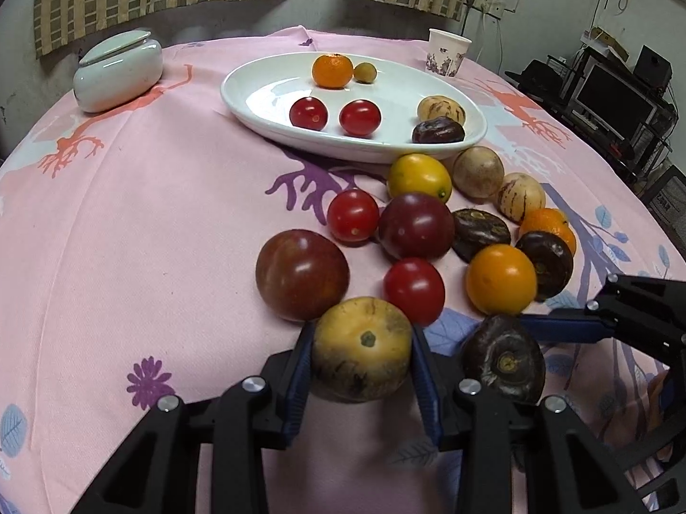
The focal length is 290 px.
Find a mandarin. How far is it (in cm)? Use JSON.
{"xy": [332, 70], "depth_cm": 27.0}
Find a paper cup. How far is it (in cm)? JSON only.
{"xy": [447, 53], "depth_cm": 36.9}
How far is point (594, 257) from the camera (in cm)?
20.3
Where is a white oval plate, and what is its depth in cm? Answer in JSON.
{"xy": [246, 97], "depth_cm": 23.2}
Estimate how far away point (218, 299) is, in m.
0.128
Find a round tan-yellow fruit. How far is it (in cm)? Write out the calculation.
Position in the image: (362, 349)
Edges: (312, 347), (411, 352)
Apparent size = sqrt((411 - 312)**2 + (352 - 347)**2) = 99 px
Physical size ~ 3.6 cm
Distance = focal length * physical size / apparent size = 290 * 3.6 / 99 = 10.5 cm
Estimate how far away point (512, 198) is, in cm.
19.2
